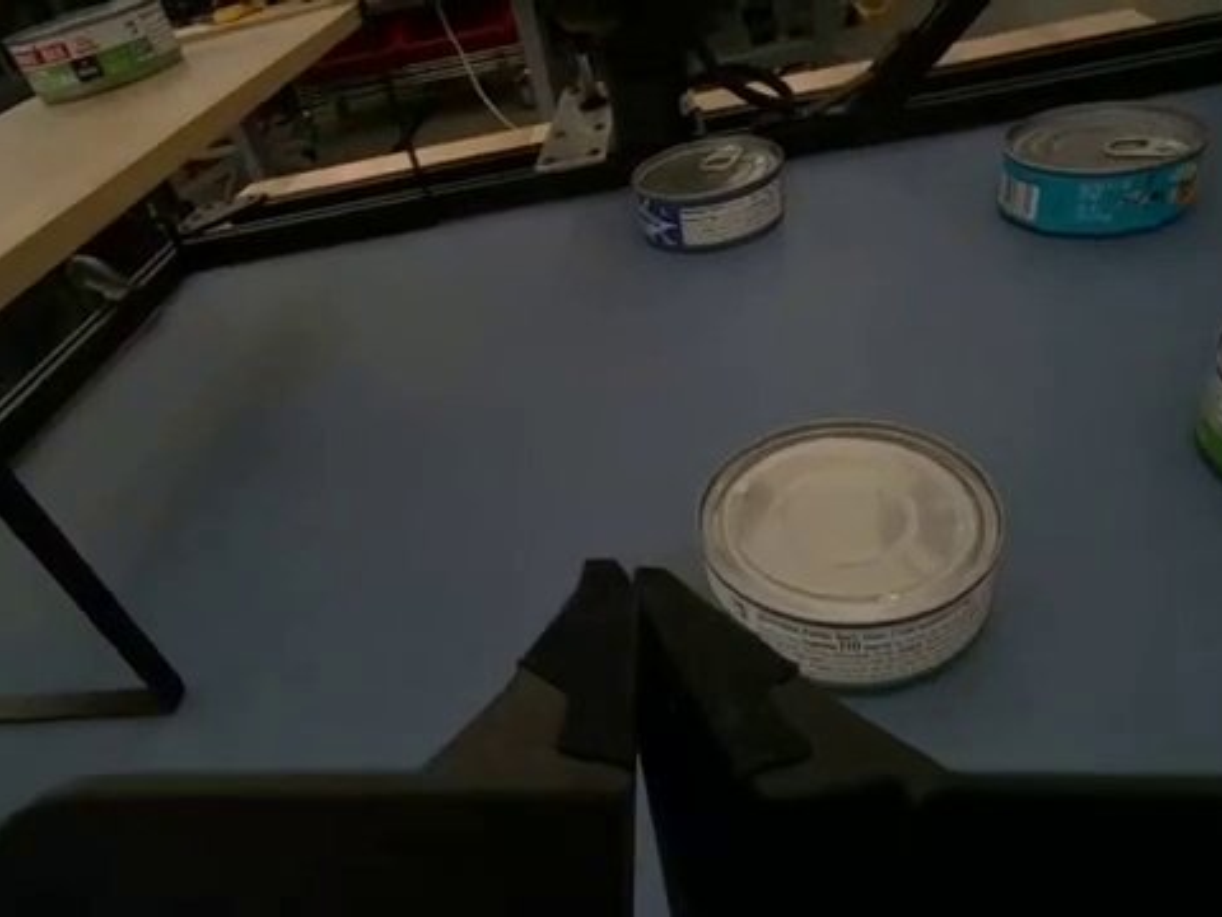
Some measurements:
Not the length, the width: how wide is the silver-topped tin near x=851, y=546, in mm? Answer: 79 millimetres
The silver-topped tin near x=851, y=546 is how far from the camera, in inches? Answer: 9.1 inches
